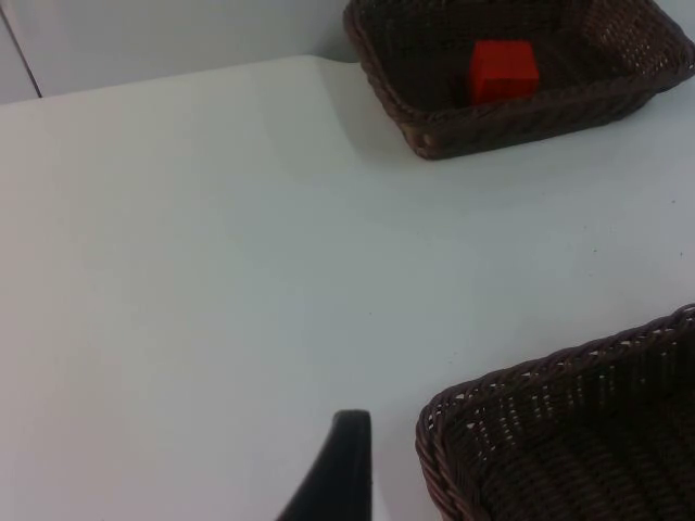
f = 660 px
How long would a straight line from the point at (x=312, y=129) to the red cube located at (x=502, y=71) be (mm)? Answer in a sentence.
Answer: The point at (x=312, y=129) and the red cube located at (x=502, y=71) sit about 181mm from each other.
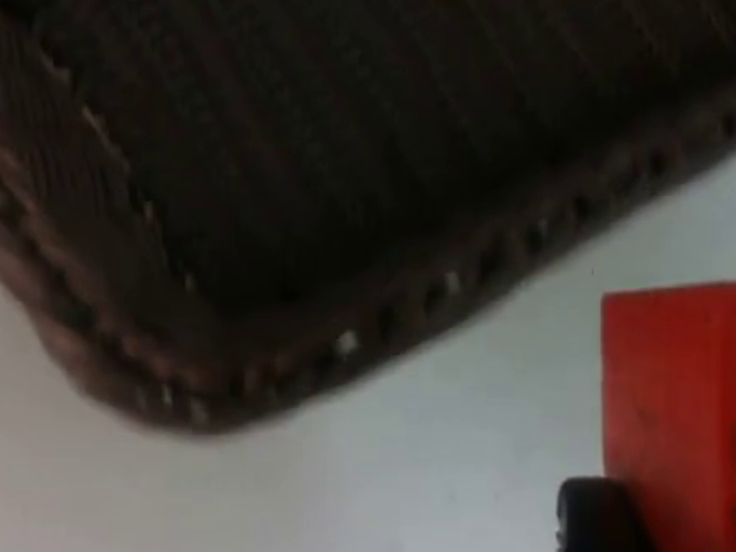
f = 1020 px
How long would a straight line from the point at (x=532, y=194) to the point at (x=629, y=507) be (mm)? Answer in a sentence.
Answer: The point at (x=532, y=194) and the point at (x=629, y=507) sit about 145mm from each other.
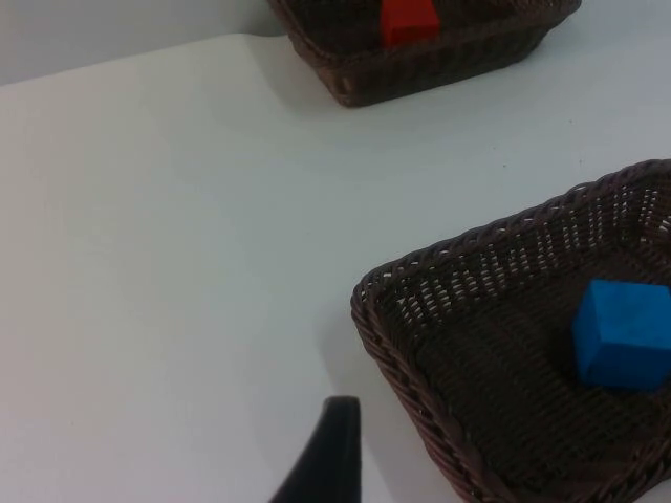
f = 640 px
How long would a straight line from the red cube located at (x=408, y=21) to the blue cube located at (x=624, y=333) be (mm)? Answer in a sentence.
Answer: The red cube located at (x=408, y=21) and the blue cube located at (x=624, y=333) sit about 378mm from each other.
